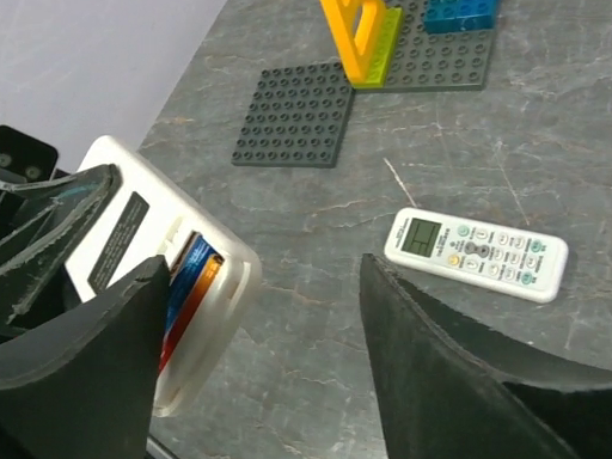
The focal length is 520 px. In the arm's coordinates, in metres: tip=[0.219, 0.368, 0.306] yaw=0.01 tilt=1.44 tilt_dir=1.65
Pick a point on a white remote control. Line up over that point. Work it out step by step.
White remote control: pixel (505, 259)
Going straight down, the gripper lands at: (264, 267)
Error right in the image ≈ 0.050 m
Error up in the image ≈ 0.101 m
Image right, in the arm's axes = (cos(yaw), sin(yaw)) = (cos(0.01), sin(0.01)) = (1.000, 0.010)
Image up, in the arm's axes = (-sin(yaw), cos(yaw)) = (-0.010, 1.000)
Move = error right × image right + error up × image up = 0.050 × (1.000, 0.010) + 0.101 × (-0.010, 1.000) = (0.049, 0.102) m
Target = tip + move = (0.219, 0.368) + (0.049, 0.102) = (0.268, 0.470) m
Length of the move = √(0.049² + 0.102²) = 0.113 m
Lined up to begin with (within 0.02 m)? 0.113 ≥ 0.02, so no
